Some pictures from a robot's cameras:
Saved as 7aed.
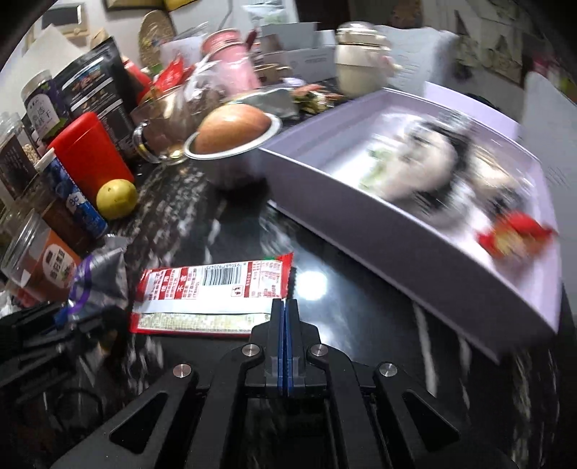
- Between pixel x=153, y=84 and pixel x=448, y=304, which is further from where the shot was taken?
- pixel x=153, y=84
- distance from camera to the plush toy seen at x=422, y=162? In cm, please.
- about 11.0 centimeters
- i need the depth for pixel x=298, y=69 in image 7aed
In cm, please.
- about 40.9 centimeters
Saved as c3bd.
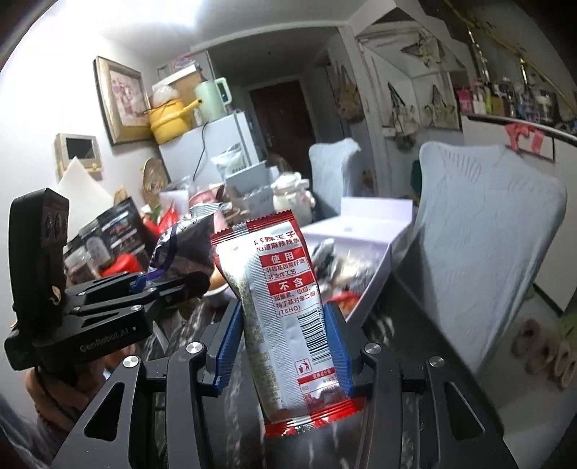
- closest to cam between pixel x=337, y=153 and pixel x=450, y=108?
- pixel x=337, y=153
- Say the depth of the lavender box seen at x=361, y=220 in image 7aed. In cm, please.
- about 12.0 centimeters
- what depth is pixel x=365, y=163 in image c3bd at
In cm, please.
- about 208.9 centimeters
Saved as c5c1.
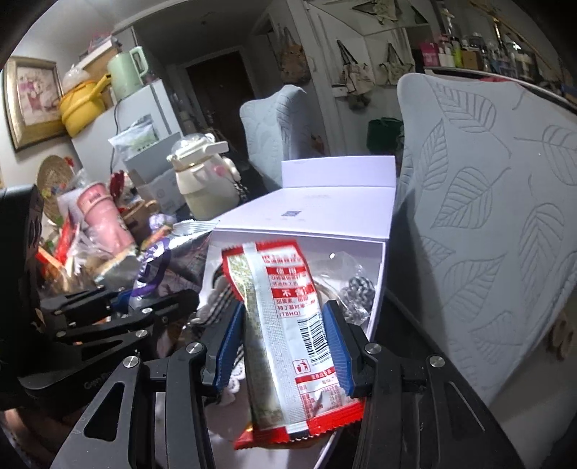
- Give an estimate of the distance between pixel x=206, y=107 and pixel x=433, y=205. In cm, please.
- about 372.9 centimeters
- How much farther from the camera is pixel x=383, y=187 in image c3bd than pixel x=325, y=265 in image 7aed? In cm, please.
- 181.5 centimeters
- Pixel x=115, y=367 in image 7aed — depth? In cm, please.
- about 12.3 centimeters
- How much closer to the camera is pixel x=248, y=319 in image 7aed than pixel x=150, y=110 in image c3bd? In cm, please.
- 72.6 centimeters
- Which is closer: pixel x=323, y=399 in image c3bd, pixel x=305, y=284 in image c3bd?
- pixel x=323, y=399 in image c3bd
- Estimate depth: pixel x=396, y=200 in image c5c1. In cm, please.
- about 39.8 centimeters
